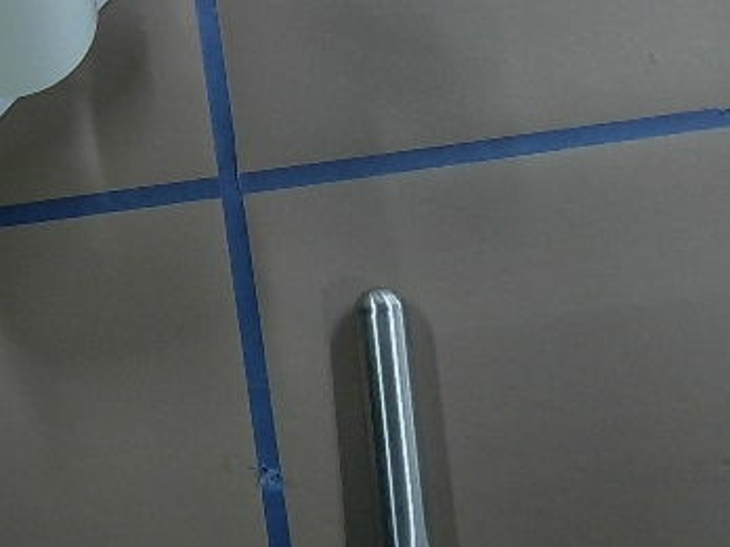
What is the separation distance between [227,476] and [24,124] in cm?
18.6

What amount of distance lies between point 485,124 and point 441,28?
5.0cm

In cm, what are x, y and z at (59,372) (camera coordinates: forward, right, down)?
(43.4, -13.7, 4.5)

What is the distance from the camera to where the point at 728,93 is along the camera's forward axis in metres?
0.47

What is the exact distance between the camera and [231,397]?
17.31 inches

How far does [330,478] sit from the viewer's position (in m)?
0.44

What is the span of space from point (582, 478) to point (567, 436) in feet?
0.07

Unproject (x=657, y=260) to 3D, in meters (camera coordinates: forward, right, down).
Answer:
(0.460, 0.135, -0.006)

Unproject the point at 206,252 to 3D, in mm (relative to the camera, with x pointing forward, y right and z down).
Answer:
(442, -72, -10)

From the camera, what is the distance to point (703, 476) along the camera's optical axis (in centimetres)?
45.7

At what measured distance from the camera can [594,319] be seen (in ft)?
1.50

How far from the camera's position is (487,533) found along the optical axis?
0.45 m

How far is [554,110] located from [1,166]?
0.26 m

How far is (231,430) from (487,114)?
18.7cm

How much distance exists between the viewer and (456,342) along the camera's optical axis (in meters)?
0.45

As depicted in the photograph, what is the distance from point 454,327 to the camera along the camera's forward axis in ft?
1.48

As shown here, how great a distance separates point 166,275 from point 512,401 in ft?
0.55

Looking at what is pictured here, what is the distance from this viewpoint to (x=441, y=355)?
0.45 m
